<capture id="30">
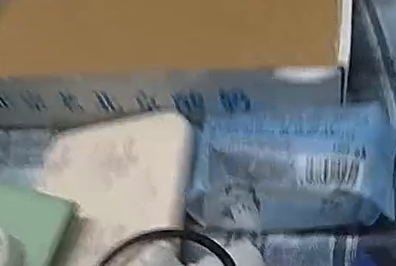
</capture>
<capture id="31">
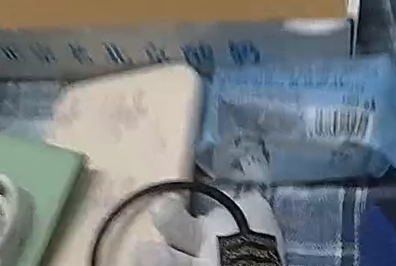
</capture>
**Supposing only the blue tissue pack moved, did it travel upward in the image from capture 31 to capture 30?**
no

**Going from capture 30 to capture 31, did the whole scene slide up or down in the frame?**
up

